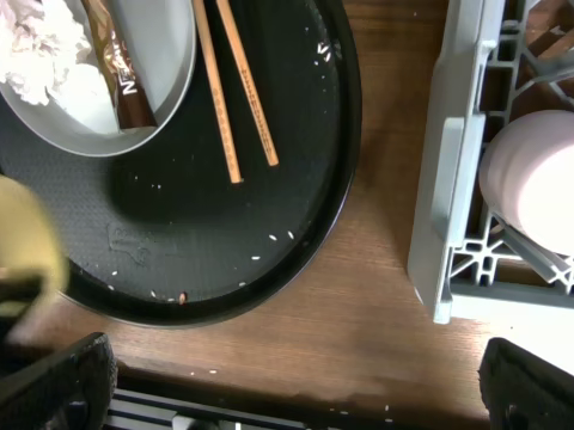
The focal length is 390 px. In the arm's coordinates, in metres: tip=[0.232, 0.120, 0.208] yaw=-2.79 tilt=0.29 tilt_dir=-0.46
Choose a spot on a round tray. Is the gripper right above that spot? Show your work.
Round tray: pixel (172, 232)
Where the gripper would land: (353, 198)
Error right in the image ~ -0.157 m
Error up in the image ~ -0.037 m
Image right, in the arm's axes = (cos(yaw), sin(yaw)) = (cos(-2.79), sin(-2.79)) = (-0.939, -0.344)
Image up, in the arm's axes = (-sin(yaw), cos(yaw)) = (0.344, -0.939)
Move = error right * image right + error up * image up = -0.157 * (-0.939, -0.344) + (-0.037) * (0.344, -0.939) = (0.135, 0.089) m
Target = tip + move = (0.232, 0.120) + (0.135, 0.089) = (0.367, 0.209) m
Length of the move = sqrt(0.135**2 + 0.089**2) = 0.162 m
Lined up (within 0.02 m)? 0.162 >= 0.02, so no
